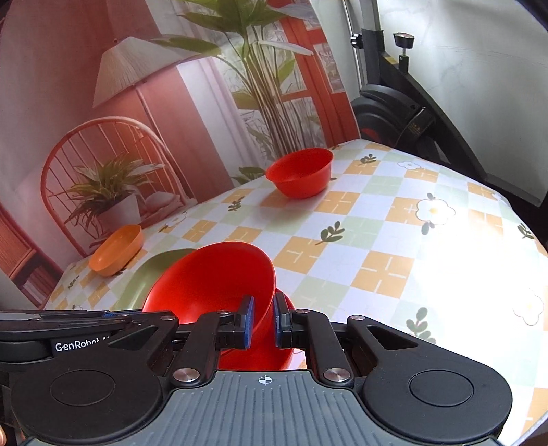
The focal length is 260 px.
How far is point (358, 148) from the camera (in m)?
0.494
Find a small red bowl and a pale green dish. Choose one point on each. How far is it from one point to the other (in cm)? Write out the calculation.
Small red bowl: pixel (294, 183), depth ≈ 38.0 cm
Pale green dish: pixel (141, 282), depth ≈ 38.4 cm
Offset in the image plane ≈ 29.1 cm
Depth offset = 38.4 - 38.0 = 0.4 cm
Total distance = √(offset in the image plane² + depth offset²) = √(29.1² + 0.4²) = 29.1 cm
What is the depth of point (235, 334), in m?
0.093
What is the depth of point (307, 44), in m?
0.525
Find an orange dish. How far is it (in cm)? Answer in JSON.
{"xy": [101, 260], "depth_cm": 53.0}
